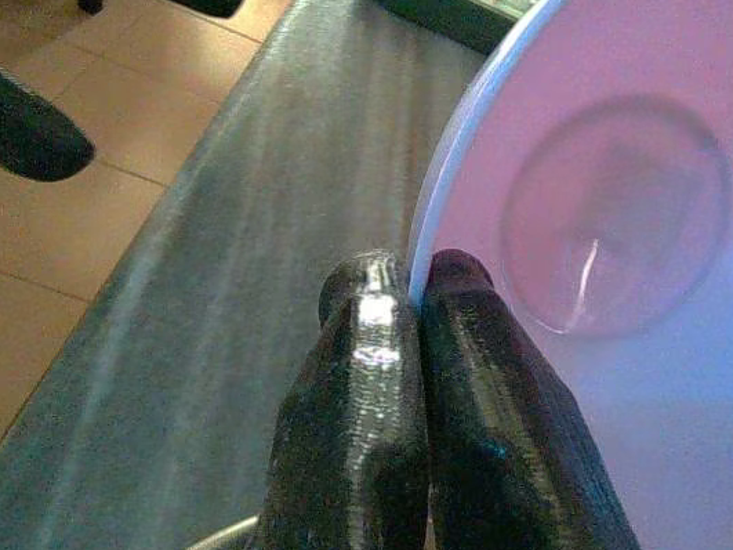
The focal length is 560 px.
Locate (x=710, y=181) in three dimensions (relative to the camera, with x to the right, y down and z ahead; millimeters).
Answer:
(88, -24, 134)

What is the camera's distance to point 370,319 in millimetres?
73

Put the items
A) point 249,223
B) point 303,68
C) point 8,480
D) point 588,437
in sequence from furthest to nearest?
point 303,68, point 249,223, point 8,480, point 588,437

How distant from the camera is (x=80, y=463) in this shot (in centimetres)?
12.2

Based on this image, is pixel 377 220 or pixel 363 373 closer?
pixel 363 373

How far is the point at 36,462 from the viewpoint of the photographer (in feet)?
0.395

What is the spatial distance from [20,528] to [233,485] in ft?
0.133

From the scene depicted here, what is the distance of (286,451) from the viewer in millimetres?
64

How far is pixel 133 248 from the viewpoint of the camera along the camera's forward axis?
0.156m

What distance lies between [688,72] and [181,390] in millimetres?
137

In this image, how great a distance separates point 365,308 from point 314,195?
112 millimetres

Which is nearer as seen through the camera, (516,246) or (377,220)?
(516,246)

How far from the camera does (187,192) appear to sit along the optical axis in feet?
0.558

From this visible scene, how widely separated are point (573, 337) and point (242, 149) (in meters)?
0.120

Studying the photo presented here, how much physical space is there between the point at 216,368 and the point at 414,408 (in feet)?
0.295

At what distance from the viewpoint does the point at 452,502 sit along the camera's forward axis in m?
0.063

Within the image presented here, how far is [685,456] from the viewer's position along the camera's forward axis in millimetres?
144

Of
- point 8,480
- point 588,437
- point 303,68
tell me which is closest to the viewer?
point 588,437

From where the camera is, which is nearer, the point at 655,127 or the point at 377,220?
the point at 655,127

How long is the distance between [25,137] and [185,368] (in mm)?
66

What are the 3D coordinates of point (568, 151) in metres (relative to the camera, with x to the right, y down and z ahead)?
(0.046, -0.028, 0.123)

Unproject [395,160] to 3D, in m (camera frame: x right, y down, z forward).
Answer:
(0.011, -0.042, 0.201)

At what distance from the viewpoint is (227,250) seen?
6.33 inches
